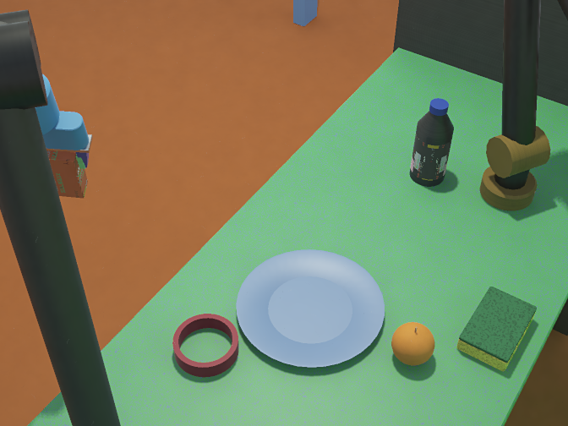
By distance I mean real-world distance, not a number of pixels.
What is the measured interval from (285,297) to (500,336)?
0.317m

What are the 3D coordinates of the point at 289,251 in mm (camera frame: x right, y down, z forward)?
(9, 61, 1251)

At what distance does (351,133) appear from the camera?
57.54 inches

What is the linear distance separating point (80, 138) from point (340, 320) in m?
0.466

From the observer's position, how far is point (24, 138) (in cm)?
55.1

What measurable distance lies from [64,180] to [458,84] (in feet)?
2.898

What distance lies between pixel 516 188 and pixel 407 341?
388 mm

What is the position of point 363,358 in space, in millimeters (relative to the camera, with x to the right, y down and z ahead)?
(113, 206, 1107)

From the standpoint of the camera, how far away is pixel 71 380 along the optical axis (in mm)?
708

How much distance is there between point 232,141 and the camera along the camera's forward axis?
95.34 inches

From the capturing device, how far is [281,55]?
9.036 ft

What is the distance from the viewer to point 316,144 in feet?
4.715

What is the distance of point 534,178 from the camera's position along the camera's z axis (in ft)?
4.341

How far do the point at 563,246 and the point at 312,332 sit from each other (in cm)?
44.6

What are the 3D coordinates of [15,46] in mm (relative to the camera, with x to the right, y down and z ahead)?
(-175, -109, 513)

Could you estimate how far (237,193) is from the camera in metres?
2.257

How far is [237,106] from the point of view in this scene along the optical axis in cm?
254.8

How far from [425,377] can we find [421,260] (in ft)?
0.711
